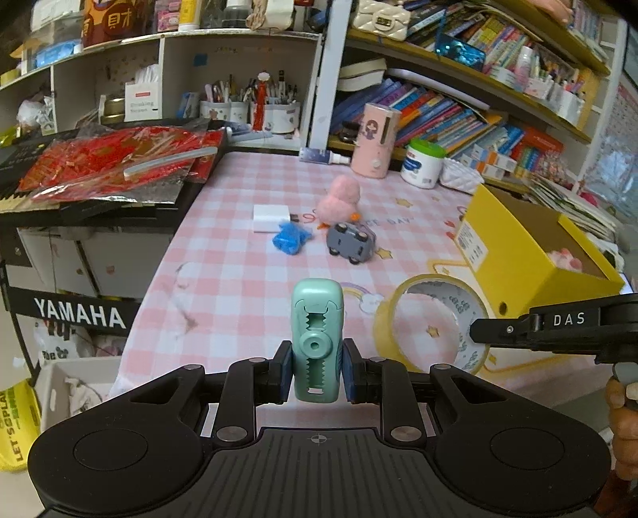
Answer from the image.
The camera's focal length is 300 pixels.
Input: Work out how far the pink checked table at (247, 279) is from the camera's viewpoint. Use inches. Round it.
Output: 14
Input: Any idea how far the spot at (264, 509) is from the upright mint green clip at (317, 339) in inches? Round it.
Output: 3
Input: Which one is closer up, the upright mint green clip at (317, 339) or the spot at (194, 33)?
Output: upright mint green clip at (317, 339)
